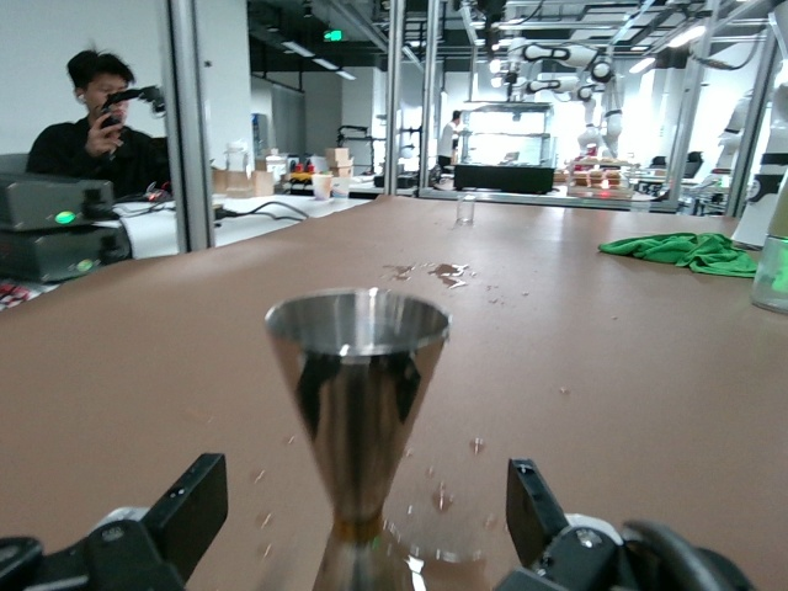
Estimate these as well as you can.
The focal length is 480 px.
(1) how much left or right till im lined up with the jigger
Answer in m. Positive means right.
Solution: -0.006
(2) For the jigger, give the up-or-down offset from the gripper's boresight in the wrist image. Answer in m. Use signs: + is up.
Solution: 0.048
